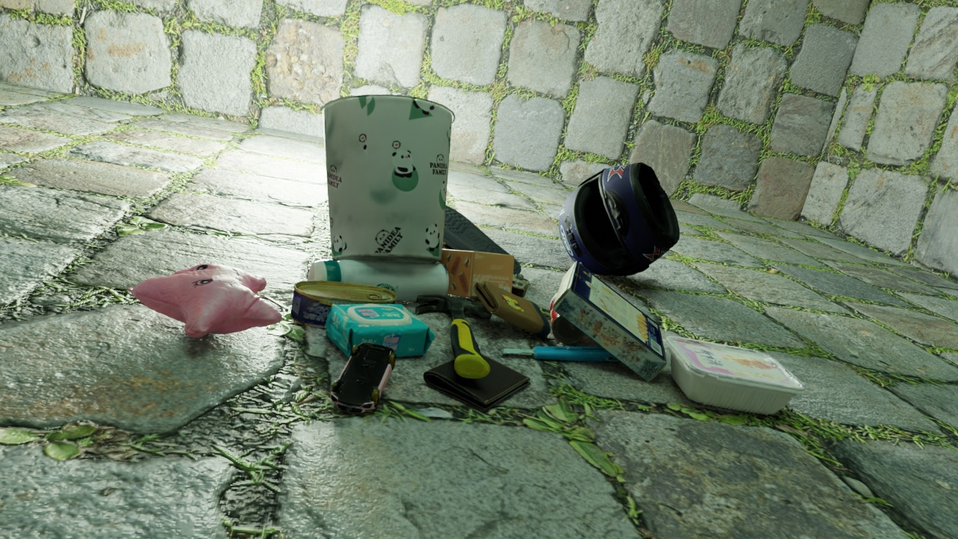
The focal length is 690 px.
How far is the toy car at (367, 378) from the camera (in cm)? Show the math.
Endpoints: (378, 344), (348, 412)
Physical size ≈ 8.6 cm
Size in pixels = sqrt((378 - 348)^2 + (412 - 344)^2) = 74 px
Depth = focal length * physical size / size in pixels = 690 * 8.6 / 74 = 80.2 cm
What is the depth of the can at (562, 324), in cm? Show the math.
Endpoints: (550, 302), (581, 338)
Physical size ≈ 8.0 cm
Size in pixels = sqrt((581 - 550)^2 + (338 - 302)^2) = 48 px
Depth = focal length * physical size / size in pixels = 690 * 8.0 / 48 = 115.0 cm
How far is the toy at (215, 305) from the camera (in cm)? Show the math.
Endpoints: (143, 304), (264, 279)
Physical size ≈ 15.8 cm
Size in pixels = sqrt((264 - 143)^2 + (304 - 279)^2) = 124 px
Depth = focal length * physical size / size in pixels = 690 * 15.8 / 124 = 87.9 cm
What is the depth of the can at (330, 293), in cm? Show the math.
Endpoints: (292, 300), (395, 300)
Physical size ≈ 14.9 cm
Size in pixels = 395 - 292 = 103 px
Depth = focal length * physical size / size in pixels = 690 * 14.9 / 103 = 99.8 cm
